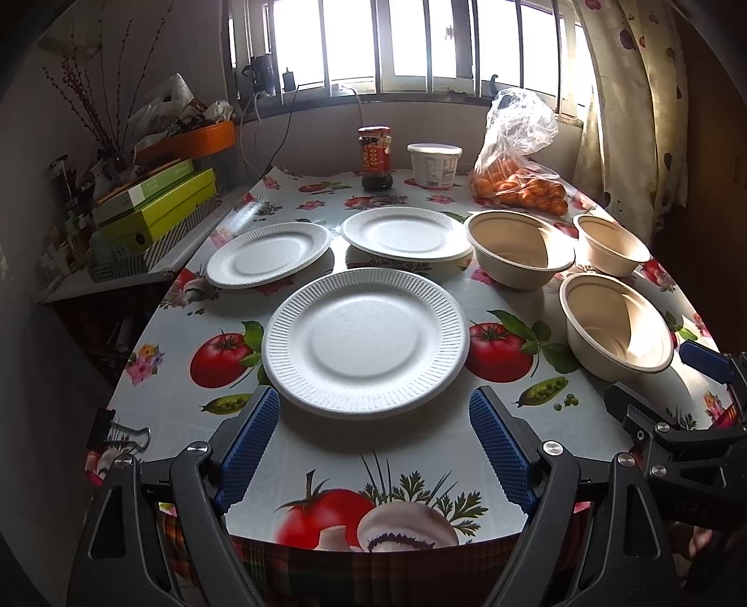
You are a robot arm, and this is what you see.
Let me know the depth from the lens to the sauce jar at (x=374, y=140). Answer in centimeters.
48.7 cm
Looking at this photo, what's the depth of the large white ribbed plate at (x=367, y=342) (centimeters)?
24.5 cm
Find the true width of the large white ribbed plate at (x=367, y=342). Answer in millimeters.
172 mm
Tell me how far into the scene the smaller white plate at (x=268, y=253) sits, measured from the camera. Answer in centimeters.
37.6 cm
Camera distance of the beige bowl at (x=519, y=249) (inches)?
12.7 in
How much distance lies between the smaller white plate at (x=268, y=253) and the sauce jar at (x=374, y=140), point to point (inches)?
12.4 in
